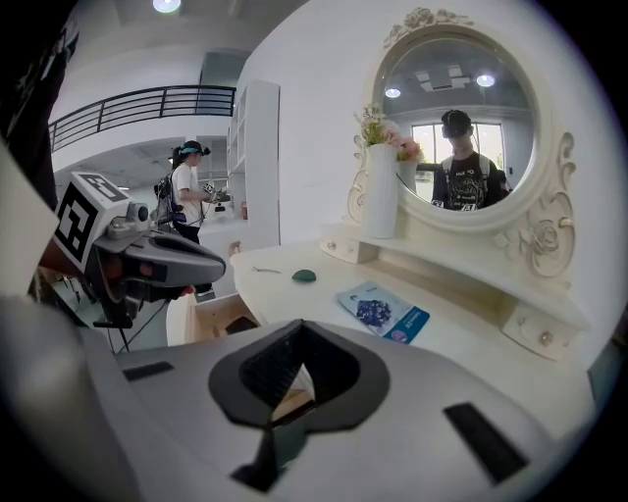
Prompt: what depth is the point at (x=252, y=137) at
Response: 84.6 centimetres

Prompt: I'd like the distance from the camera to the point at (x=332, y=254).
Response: 48.1 centimetres

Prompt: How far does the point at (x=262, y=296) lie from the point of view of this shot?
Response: 28.7 centimetres

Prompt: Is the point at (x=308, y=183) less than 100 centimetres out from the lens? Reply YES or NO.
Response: YES

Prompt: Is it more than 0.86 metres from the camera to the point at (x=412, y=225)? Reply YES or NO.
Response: NO

